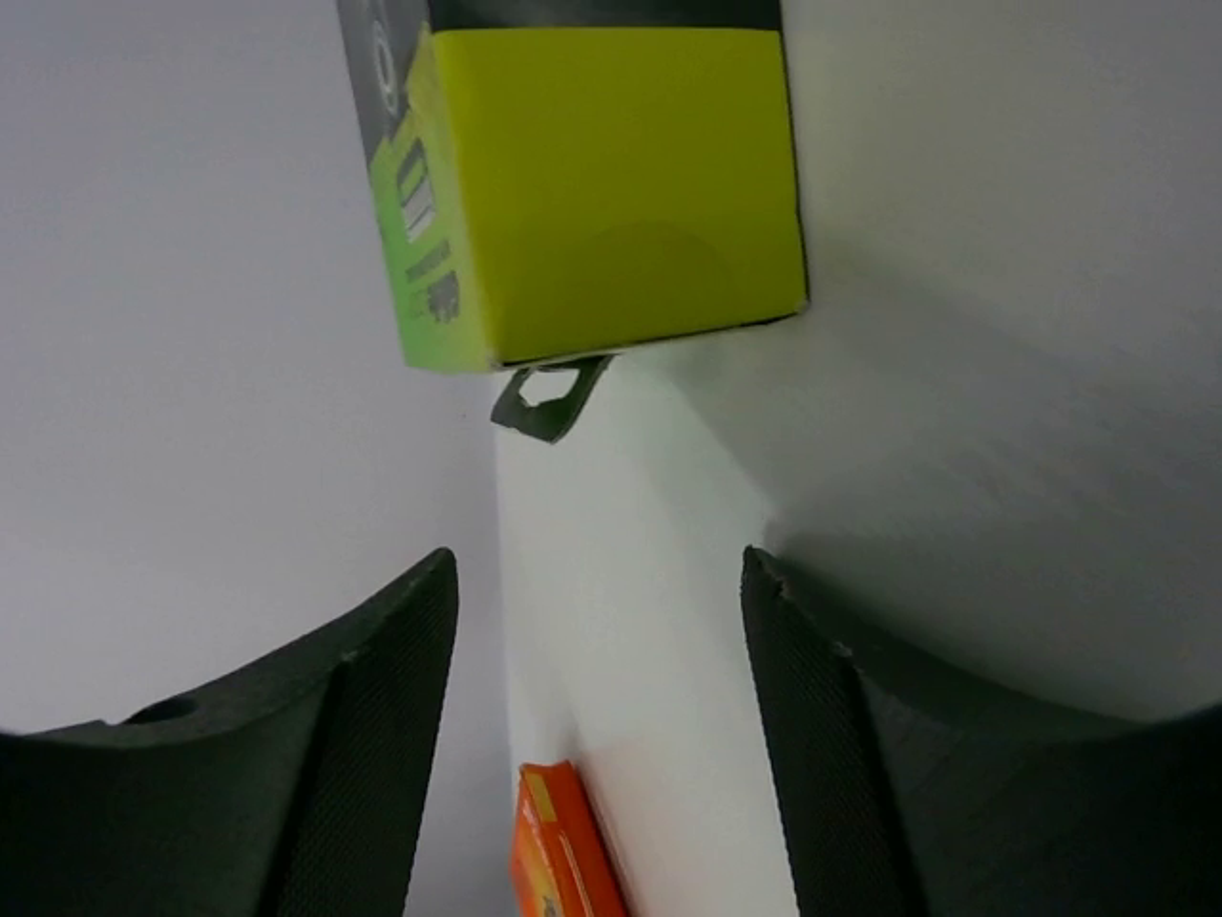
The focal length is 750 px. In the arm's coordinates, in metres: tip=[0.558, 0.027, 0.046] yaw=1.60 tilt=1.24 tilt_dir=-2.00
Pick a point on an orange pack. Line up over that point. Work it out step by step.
Orange pack: pixel (558, 864)
Spot straight below the gripper: (742, 534)
Error right in the picture ≈ -0.086 m
Error up in the picture ≈ -0.202 m
Picture right, in the arm's axes = (cos(yaw), sin(yaw)) = (cos(1.60), sin(1.60)) = (-0.029, 1.000)
Picture up, in the arm's axes = (-sin(yaw), cos(yaw)) = (-1.000, -0.029)
Move = error right × picture right + error up × picture up = -0.086 × (-0.029, 1.000) + (-0.202) × (-1.000, -0.029) = (0.204, -0.080) m
New position = tip + move = (0.558, 0.027) + (0.204, -0.080) = (0.762, -0.053) m
Distance to move = √(0.204² + (-0.080)²) = 0.219 m
Already lined up (within 0.02 m)? 0.219 ≥ 0.02, so no
